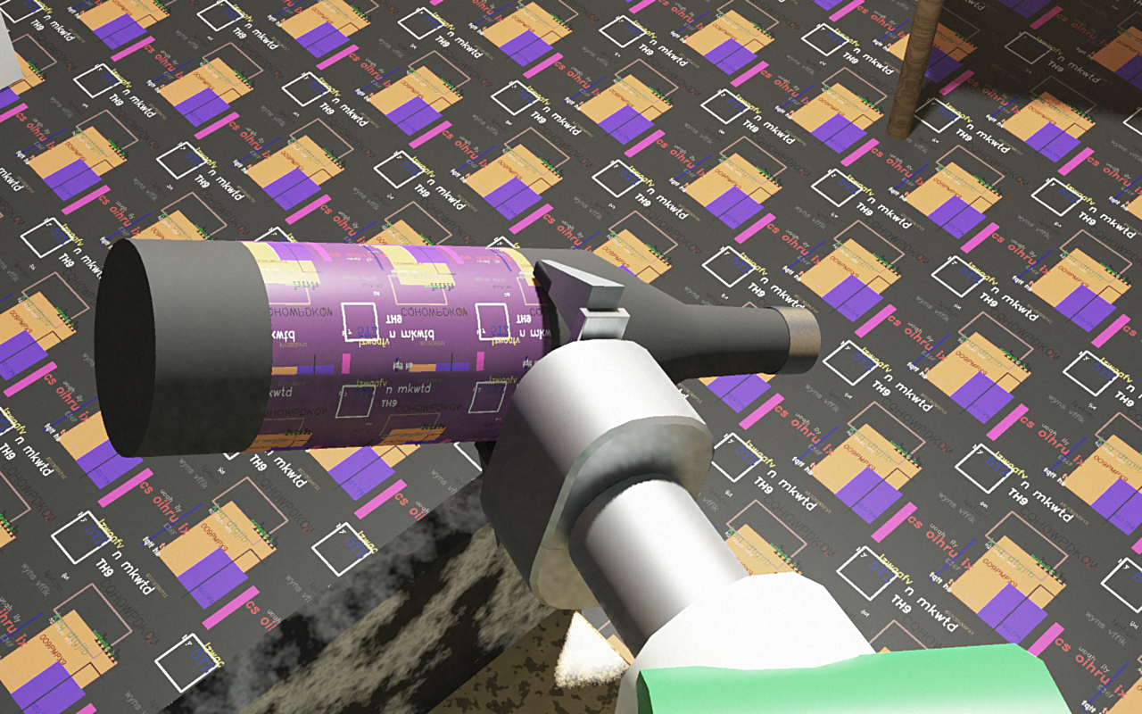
Of the two, the spot at (x=104, y=381) and the spot at (x=1094, y=108), the one nearest the camera is the spot at (x=104, y=381).
From the viewpoint of this photo, the bottle located at (x=369, y=342) is 0.556 m away.
distance from the spot at (x=161, y=452) to the spot at (x=1094, y=108) is roughly 1.621 m
Taking the spot at (x=161, y=452) as the reference, the spot at (x=791, y=161) is farther away by 1.321 m.
The range from the camera to the spot at (x=759, y=371) is 0.688 m.
The camera sees the spot at (x=814, y=369) at a depth of 1.680 m.
Measured in 3D, the distance from the bottle located at (x=369, y=342) to the spot at (x=791, y=161) is 1.369 m.
